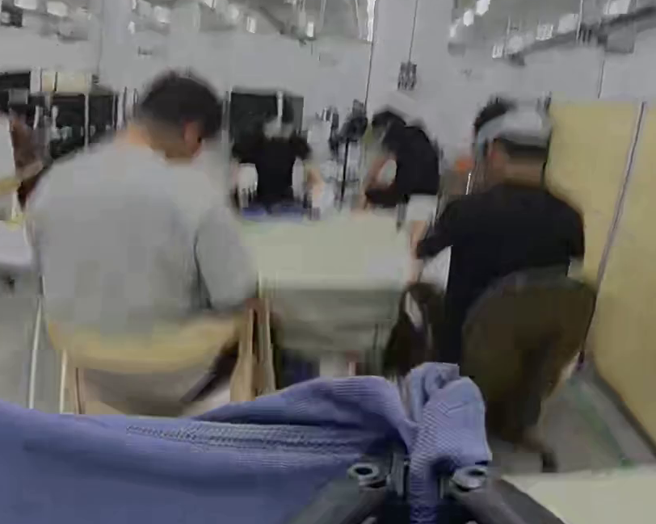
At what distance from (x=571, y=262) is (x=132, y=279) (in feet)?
3.594

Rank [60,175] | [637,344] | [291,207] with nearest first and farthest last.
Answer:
[60,175]
[637,344]
[291,207]

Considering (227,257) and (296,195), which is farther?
(296,195)

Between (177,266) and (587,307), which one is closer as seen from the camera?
(177,266)

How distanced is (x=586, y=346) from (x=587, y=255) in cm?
46.6

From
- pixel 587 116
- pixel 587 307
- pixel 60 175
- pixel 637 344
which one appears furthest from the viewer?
pixel 587 116

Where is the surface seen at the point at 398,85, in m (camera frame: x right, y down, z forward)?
(0.873, -2.357, 5.758)

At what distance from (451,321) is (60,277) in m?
0.996

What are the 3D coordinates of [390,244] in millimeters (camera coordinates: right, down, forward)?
(292, -83, 2136)

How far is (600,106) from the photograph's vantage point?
197.9 cm

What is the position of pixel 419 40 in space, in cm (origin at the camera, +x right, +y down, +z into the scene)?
(112.0, -296.8, 558.2)

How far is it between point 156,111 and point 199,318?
0.444 m

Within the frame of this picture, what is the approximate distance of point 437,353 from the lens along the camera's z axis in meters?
1.322

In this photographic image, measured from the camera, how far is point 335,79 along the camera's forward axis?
20.787 ft

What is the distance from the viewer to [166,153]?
938 mm

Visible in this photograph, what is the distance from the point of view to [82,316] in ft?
2.938

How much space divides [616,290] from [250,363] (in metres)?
1.571

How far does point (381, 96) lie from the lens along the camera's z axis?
5.785 metres

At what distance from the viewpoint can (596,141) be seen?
6.609ft

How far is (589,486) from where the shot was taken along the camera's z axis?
2.406 ft

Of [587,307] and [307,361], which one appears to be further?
[307,361]

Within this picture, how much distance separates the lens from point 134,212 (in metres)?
0.823

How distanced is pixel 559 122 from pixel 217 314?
7.891 ft
